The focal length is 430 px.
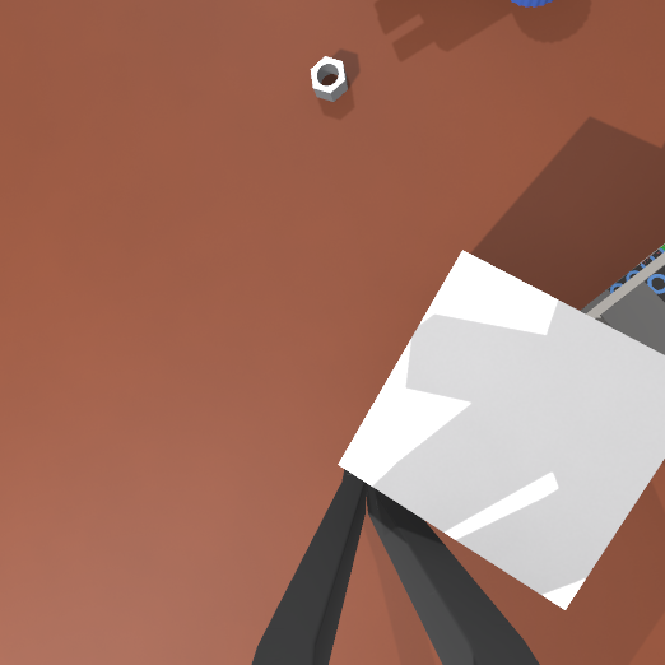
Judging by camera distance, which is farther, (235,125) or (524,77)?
(235,125)

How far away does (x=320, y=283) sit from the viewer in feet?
0.572

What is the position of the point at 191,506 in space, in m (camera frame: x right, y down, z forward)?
(-0.060, 0.074, 0.186)

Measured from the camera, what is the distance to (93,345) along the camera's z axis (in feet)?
0.640

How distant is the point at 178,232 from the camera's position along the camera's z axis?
0.187 metres

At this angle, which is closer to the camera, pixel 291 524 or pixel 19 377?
pixel 291 524

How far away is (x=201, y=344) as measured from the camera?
0.185 meters

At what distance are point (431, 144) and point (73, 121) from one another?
160 millimetres

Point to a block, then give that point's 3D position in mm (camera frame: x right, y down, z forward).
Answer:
(521, 427), at (45, 22, 101)

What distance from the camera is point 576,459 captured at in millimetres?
99

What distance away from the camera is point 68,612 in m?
0.198

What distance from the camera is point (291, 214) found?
0.177 meters

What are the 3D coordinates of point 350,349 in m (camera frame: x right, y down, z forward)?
(0.007, 0.007, 0.172)

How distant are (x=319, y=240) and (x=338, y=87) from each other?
5.8 cm

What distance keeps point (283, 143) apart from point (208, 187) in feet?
0.121

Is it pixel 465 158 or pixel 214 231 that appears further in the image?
pixel 214 231

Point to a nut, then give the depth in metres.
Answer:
(328, 69), 0.170 metres

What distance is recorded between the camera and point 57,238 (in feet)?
0.651

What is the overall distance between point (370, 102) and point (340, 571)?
6.41 inches
